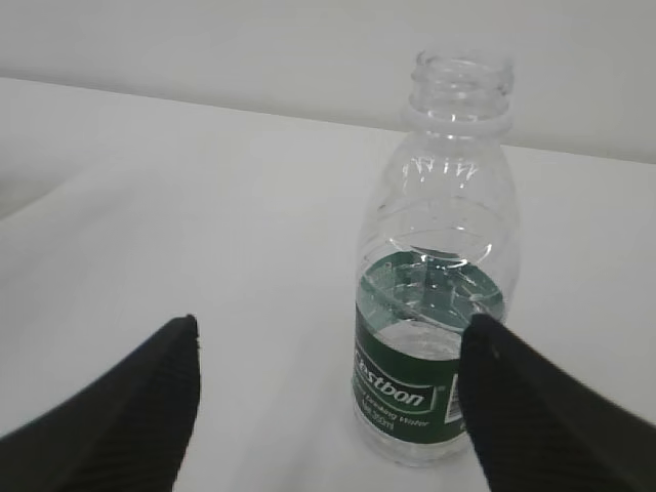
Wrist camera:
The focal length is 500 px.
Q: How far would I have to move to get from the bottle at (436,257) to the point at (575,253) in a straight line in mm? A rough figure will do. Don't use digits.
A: two hundred twenty-six millimetres
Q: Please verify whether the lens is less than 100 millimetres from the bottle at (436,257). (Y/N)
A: N
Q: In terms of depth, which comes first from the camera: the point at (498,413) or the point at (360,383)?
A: the point at (498,413)
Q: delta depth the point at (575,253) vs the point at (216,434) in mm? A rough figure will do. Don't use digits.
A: one hundred six millimetres
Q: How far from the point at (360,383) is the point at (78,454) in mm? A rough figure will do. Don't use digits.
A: one hundred fifty-eight millimetres
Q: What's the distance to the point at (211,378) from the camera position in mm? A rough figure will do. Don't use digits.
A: two hundred sixty-eight millimetres
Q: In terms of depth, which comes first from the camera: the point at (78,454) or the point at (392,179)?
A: the point at (78,454)
